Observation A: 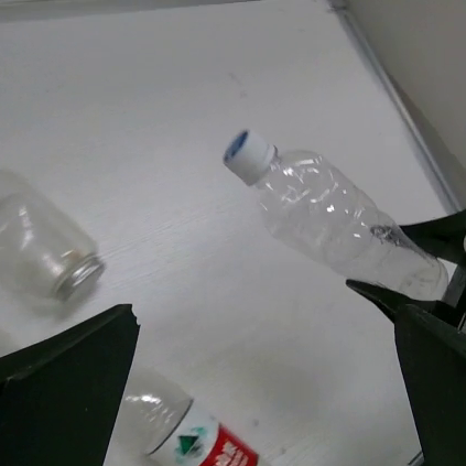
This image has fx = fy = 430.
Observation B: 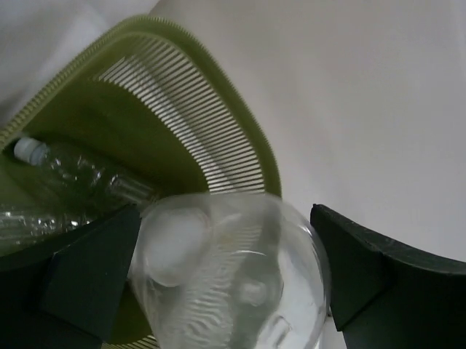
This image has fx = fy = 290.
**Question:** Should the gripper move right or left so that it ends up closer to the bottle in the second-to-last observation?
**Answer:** right

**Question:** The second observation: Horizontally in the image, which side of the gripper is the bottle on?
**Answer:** left

